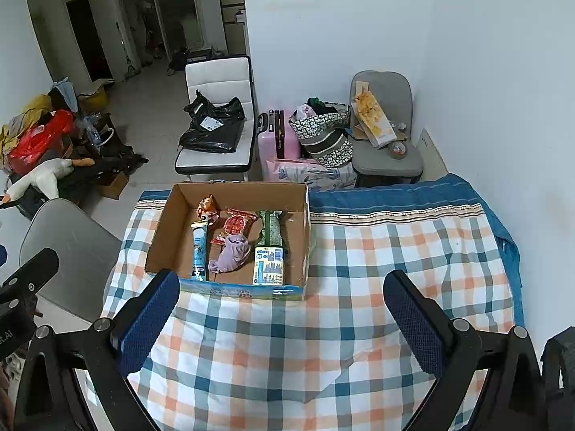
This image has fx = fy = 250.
Q: Which vertical edge of the frame is the closest one to the blue tube, right or left?
A: Left.
Q: Would lifting the blue tube straight up in the picture leave it on the right side of the image?
A: No.
